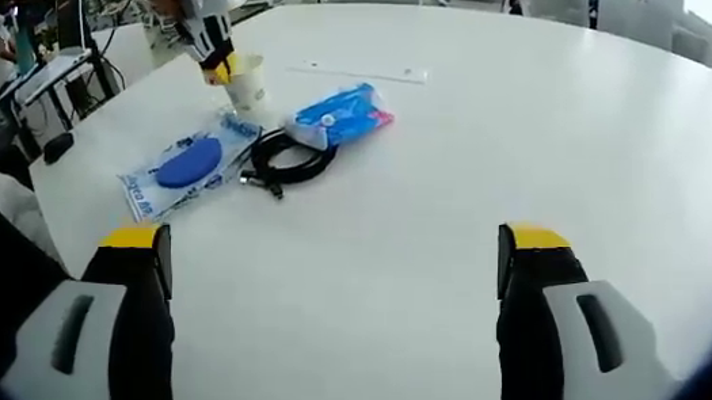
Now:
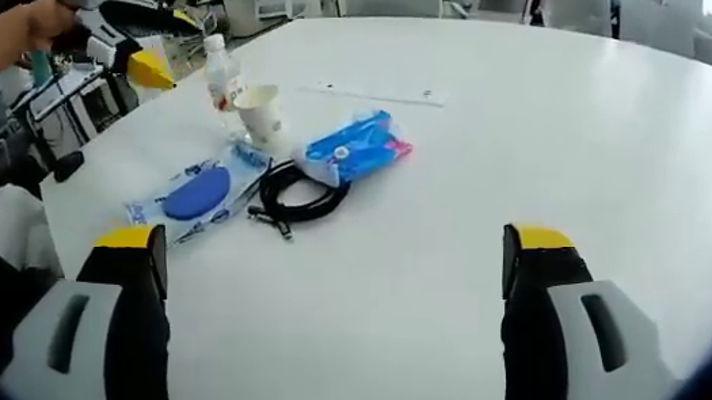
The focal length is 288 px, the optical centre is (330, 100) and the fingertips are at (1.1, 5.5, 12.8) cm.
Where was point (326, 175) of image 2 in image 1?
[314, 139]
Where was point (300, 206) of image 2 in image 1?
[291, 168]
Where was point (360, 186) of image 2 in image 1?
[346, 150]
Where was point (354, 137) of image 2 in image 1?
[340, 106]
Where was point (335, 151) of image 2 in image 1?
[322, 118]
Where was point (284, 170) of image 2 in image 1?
[274, 138]
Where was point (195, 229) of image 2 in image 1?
[190, 195]
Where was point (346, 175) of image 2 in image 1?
[334, 138]
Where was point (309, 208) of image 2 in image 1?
[299, 169]
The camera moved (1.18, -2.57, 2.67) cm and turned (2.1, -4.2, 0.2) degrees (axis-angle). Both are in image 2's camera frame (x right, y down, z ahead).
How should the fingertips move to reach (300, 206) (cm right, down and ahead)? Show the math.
Match in image 1: (291, 168)
Lens distortion: too large to triangulate
Depth by eye ≈ 30.5 cm
Right of the camera ≈ -3.3 cm
Down from the camera ≈ 11.8 cm
Offset = (right, down, depth) - fingertips = (-3.3, 11.8, 30.5) - (1.1, 5.5, 12.8) = (-4.4, 6.3, 17.7) cm
Between the fingers? no
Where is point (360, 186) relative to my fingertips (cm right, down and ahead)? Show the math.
Match in image 1: (346, 150)
Lens distortion: too large to triangulate
Depth by eye ≈ 34.6 cm
Right of the camera ≈ 3.7 cm
Down from the camera ≈ 10.6 cm
Offset = (right, down, depth) - fingertips = (3.7, 10.6, 34.6) - (1.1, 5.5, 12.8) = (2.6, 5.1, 21.8) cm
Between the fingers? no
